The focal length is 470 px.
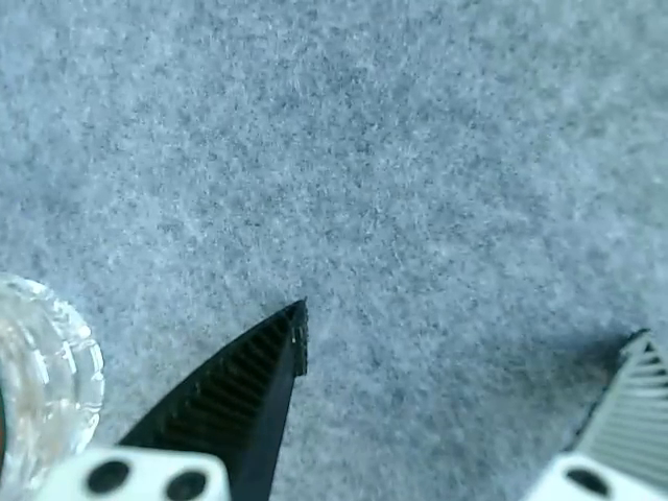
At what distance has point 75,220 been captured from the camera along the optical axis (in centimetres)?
15.3

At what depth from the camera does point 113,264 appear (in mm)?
149

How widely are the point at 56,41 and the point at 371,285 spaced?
0.435ft

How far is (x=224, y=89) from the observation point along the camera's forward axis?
14.4 cm

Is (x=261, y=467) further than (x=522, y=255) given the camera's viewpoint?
No

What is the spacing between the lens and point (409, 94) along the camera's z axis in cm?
13.2

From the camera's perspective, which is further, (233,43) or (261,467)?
(233,43)

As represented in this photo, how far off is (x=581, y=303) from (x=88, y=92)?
161mm

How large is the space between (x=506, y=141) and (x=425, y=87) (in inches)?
1.05

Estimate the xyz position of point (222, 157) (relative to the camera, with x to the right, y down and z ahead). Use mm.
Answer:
(-33, -29, 144)

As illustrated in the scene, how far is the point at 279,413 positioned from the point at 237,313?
0.138ft

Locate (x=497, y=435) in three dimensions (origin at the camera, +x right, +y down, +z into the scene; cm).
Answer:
(4.3, 4.7, 12.3)

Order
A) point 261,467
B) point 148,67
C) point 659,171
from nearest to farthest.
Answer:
1. point 261,467
2. point 659,171
3. point 148,67

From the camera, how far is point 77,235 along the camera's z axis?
152 mm

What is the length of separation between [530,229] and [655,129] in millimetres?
38

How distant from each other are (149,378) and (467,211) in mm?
106

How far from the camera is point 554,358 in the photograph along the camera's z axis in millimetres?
121

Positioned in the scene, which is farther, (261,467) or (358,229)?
(358,229)

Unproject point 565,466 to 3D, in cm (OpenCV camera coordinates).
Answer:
(3.6, 3.3, 7.3)

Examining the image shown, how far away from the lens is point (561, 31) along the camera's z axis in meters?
0.124

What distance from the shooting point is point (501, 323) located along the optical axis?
12.4cm

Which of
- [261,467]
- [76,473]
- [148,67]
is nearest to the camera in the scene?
[76,473]

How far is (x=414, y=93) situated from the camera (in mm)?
132
